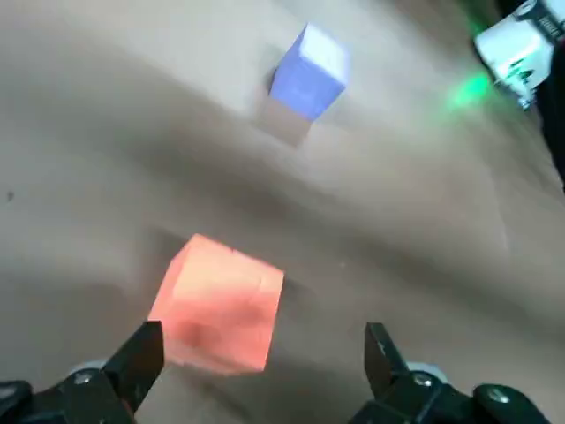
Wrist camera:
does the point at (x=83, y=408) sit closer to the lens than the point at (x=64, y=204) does Yes.
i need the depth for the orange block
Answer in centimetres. 19.1
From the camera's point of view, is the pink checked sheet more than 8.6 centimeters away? Not in the image.
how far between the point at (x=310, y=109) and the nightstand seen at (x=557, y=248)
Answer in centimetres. Not in this picture.
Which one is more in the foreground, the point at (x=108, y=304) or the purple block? point at (x=108, y=304)
